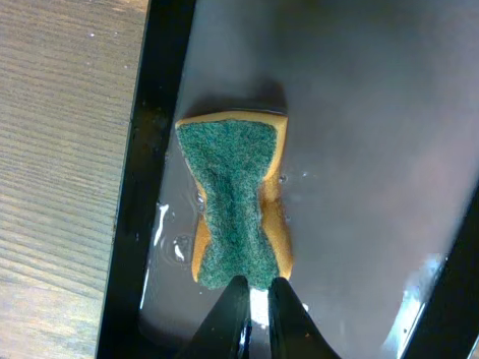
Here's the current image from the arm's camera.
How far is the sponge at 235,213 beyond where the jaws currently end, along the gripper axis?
about 6.6 centimetres

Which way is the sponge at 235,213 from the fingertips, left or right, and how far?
1.1 centimetres left

